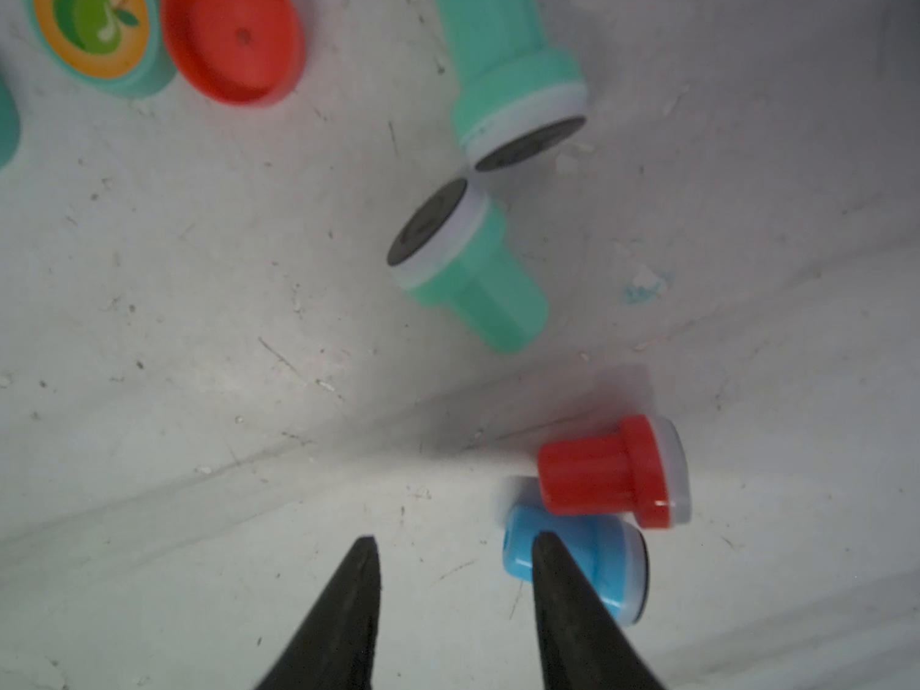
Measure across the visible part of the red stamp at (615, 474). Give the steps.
Actual span ≈ 3.6 cm
Edges: (539, 481), (688, 468)
Apparent span = √((688 − 539)² + (481 − 468)²) = 150 px
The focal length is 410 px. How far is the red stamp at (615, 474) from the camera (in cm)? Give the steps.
Depth = focal length × actual span / apparent span = 410 × 3.6 / 150 = 9.8 cm
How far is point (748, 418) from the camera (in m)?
0.120
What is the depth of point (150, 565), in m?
0.130
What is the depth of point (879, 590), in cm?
14.2
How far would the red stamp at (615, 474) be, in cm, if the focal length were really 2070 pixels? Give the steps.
Depth = focal length × actual span / apparent span = 2070 × 3.6 / 150 = 49.7 cm
